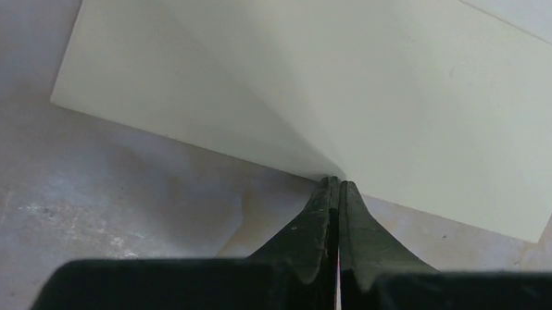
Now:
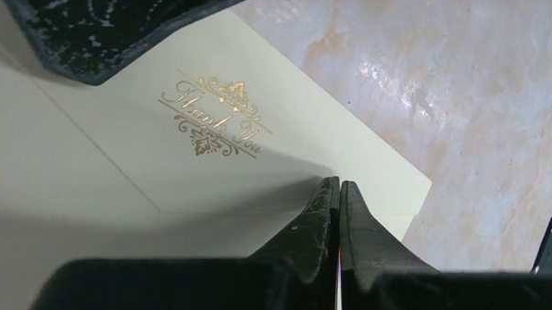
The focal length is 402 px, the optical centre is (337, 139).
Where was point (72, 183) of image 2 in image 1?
[428, 30]
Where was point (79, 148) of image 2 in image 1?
[441, 10]
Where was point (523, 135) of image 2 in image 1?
out of view
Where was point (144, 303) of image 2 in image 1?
on the gripper
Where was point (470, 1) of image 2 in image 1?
out of view
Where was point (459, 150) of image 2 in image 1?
out of view
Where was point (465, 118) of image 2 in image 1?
out of view
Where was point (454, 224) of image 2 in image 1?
out of view
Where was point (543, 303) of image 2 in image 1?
on the gripper
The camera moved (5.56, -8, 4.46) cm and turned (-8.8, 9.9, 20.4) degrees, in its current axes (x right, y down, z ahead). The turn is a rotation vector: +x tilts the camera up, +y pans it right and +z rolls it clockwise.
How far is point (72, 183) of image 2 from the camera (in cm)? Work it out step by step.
Same point in image 1: (428, 30)
Lens distortion: small
Without the rotation = (428, 30) rotated by (8.8, -9.9, -20.4) degrees = (305, -50)
Shift in x = 305 - 72 = 233 px
Pixels from centre = 305 - 337 = -32 px
Depth = (focal length × move right - pixels from centre × move ahead) / shift = (402 × 5.56 - (-32) × 4.46) / 233 = (2235.12 - (-142.72)) / 233 = 2377.84 / 233 = 10.2 cm
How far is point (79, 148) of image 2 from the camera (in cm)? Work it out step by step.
Same point in image 1: (441, 10)
Lens distortion: small
Without the rotation = (441, 10) rotated by (8.8, -9.9, -20.4) degrees = (311, -76)
Shift in x = 311 - 79 = 232 px
Pixels from centre = 311 - 337 = -26 px
Depth = (focal length × move right - pixels from centre × move ahead) / shift = (402 × 5.56 - (-26) × 4.46) / 232 = (2235.12 - (-115.96)) / 232 = 2351.08 / 232 = 10.1 cm
